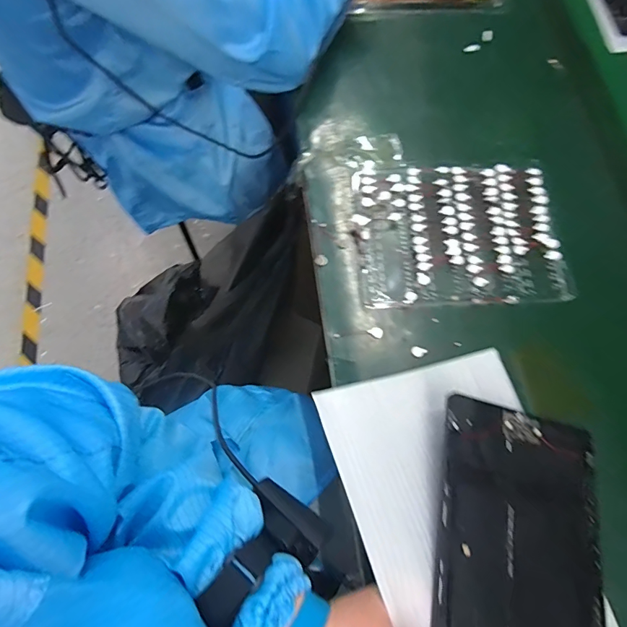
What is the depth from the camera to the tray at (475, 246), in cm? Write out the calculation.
Edge pixels: (350, 236), (553, 227)
True span across the line of sight ≈ 21.9 cm
Span in pixels = √((553 - 350)² + (236 - 227)²) = 203 px
Focal length ≈ 410 px
Distance = focal length × true span / span in pixels = 410 × 21.9 / 203 = 44.2 cm
